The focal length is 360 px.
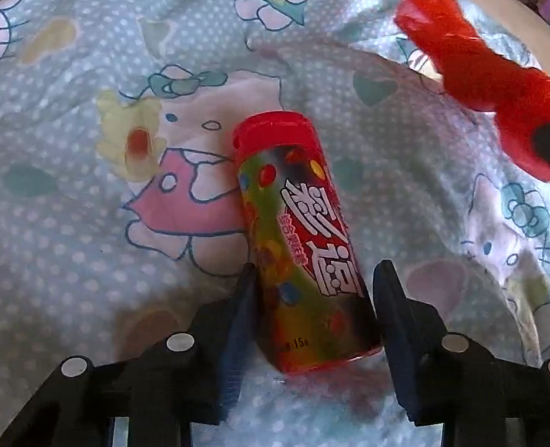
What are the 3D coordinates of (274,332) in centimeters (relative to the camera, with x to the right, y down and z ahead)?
(-0.1, 3.2, 10.2)

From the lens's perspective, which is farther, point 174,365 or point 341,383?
point 341,383

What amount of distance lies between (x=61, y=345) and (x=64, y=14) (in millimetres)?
142

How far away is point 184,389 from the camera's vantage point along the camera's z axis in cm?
6.9

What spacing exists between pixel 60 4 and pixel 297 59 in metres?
0.135

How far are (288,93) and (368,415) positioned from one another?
0.488ft

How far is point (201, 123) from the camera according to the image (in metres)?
0.145

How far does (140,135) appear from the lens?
134 mm

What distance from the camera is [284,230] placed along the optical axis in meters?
0.110

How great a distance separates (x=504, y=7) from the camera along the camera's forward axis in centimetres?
57.7

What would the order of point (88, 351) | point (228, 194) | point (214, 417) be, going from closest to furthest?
point (214, 417)
point (88, 351)
point (228, 194)

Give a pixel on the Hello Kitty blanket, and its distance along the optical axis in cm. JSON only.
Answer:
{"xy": [19, 110], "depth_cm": 11.6}

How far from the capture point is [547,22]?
0.750 m

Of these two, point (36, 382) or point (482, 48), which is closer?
point (36, 382)

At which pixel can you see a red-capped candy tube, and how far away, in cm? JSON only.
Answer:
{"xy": [304, 239], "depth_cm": 10.8}

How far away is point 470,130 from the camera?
19.7 centimetres

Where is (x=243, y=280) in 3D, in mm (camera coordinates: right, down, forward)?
(-9, 17, 105)

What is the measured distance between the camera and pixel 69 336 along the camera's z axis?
8.9 centimetres

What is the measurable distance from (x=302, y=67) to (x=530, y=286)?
18.7cm
